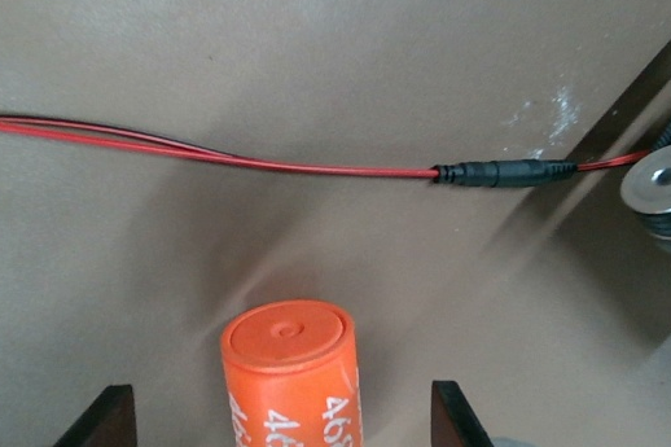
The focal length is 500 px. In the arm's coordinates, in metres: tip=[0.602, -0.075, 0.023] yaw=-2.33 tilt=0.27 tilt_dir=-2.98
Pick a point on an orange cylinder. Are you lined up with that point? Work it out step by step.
Orange cylinder: at (286, 406)
Spot straight below the gripper: (286, 393)
Error right in the image ≈ -0.001 m
Error up in the image ≈ 0.004 m
Image right, in the arm's axes = (cos(yaw), sin(yaw)) = (cos(-2.33), sin(-2.33)) = (-0.688, -0.725)
Image up, in the arm's axes = (-sin(yaw), cos(yaw)) = (0.725, -0.688)
Move = error right · image right + error up · image up = -0.001 · (-0.688, -0.725) + 0.004 · (0.725, -0.688) = (0.004, -0.002) m
Target = tip + move = (0.602, -0.075) + (0.004, -0.002) = (0.606, -0.077) m
Distance to move = √(0.004² + (-0.002)²) = 0.004 m
Lined up (within 0.02 m)? 0.004 < 0.02, so yes
